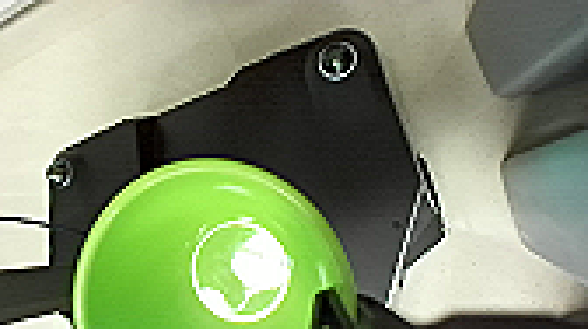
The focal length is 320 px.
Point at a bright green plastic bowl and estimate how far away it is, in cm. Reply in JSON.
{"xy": [211, 253], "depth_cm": 17.8}
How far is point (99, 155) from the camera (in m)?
0.569
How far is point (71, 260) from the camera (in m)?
0.547
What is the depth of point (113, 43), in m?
0.955
